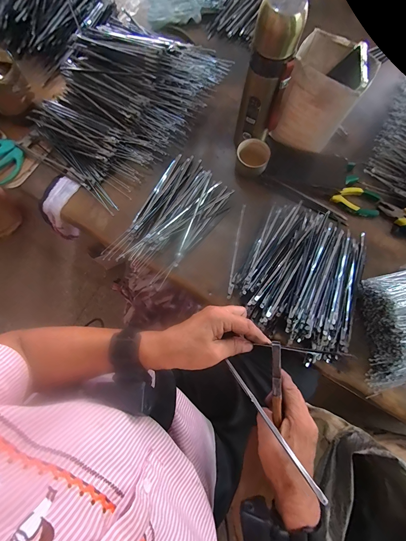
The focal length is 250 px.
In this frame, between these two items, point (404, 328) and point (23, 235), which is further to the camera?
point (23, 235)

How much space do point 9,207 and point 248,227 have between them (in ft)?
3.542

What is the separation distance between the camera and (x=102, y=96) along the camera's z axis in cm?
50.6

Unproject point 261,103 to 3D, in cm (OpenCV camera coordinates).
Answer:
(10.0, -28.6, 43.6)

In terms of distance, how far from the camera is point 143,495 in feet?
0.711

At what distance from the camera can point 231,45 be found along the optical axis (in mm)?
625

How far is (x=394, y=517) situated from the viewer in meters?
0.564

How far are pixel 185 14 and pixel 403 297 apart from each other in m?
0.765

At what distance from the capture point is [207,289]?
1.540 ft

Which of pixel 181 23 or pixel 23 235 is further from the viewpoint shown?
pixel 23 235

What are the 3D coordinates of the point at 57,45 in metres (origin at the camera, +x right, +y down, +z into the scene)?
(-0.327, -0.507, 0.575)

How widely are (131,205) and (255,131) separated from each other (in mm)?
283

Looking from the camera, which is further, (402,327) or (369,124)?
(369,124)

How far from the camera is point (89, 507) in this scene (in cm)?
18.1

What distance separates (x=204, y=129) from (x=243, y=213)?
215 millimetres

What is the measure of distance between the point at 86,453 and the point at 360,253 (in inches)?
19.12

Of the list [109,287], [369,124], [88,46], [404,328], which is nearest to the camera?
[404,328]

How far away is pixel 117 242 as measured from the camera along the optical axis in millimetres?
485

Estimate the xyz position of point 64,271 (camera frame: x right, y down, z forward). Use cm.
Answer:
(-59.7, 0.3, 109.9)

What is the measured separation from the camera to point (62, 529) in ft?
0.528

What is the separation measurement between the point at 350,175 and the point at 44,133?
630mm

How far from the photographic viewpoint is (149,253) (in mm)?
477

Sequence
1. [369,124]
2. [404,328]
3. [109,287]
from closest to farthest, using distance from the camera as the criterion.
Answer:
[404,328] < [369,124] < [109,287]
